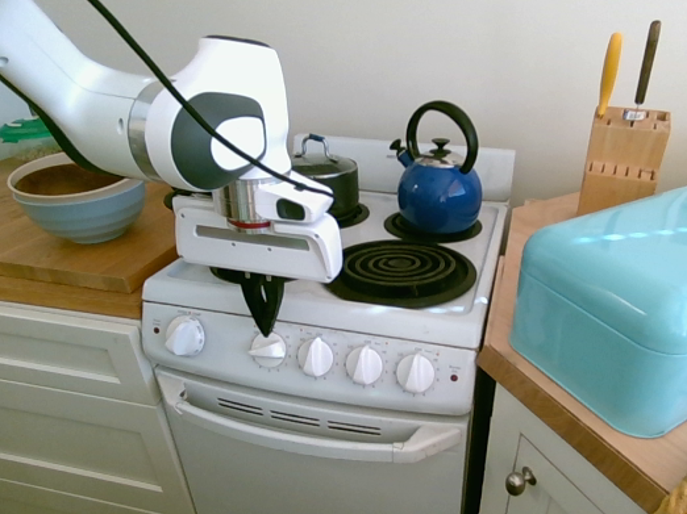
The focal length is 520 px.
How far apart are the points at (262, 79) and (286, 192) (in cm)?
11.3
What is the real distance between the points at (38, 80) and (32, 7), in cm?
5.3
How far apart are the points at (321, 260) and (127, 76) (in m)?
0.26
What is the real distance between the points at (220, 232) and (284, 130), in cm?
14.7
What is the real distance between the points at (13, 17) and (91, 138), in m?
0.10
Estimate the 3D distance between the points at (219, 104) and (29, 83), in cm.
14.4
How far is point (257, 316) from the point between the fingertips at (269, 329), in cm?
2.9
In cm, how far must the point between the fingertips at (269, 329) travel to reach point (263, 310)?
3.7
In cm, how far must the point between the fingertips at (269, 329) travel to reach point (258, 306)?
4.2
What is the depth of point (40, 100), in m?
0.43
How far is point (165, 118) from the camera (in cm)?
42.5
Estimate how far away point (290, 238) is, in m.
0.59
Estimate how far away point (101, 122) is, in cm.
44.7
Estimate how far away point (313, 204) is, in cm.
55.3
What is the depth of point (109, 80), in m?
0.46
